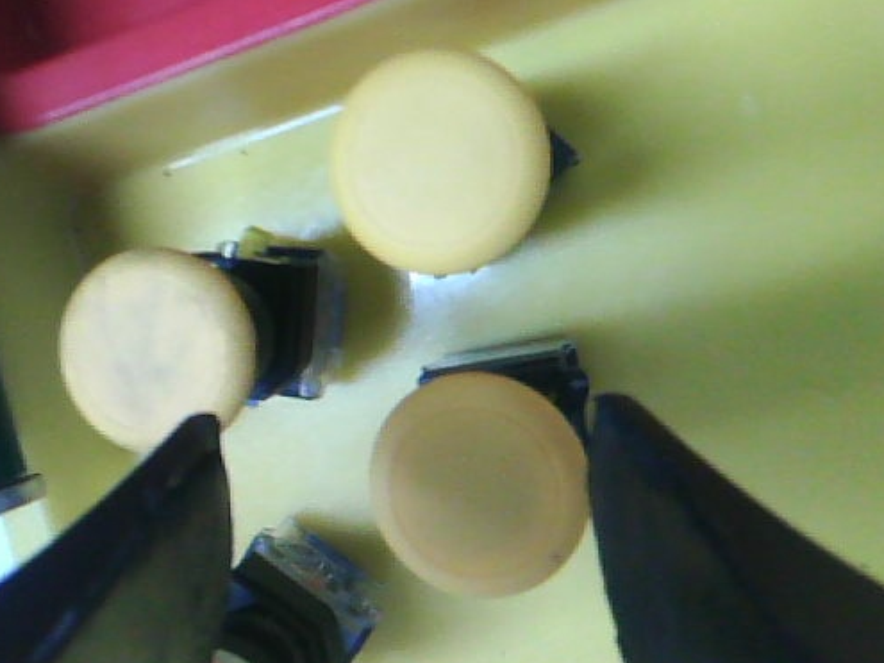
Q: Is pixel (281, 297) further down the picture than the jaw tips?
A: No.
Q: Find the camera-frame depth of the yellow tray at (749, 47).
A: 215 mm.
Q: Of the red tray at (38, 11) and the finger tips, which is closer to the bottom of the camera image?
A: The finger tips.
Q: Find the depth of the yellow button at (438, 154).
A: 154 mm.
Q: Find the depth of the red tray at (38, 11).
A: 255 mm.
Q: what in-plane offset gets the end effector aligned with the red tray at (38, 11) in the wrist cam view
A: Left by 108 mm / up by 41 mm.
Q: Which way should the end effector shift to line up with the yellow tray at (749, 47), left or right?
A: Right.
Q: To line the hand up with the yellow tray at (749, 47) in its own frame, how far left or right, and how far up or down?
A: Right by 81 mm / up by 38 mm.
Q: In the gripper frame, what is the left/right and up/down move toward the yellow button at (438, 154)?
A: Right by 3 mm / up by 30 mm.
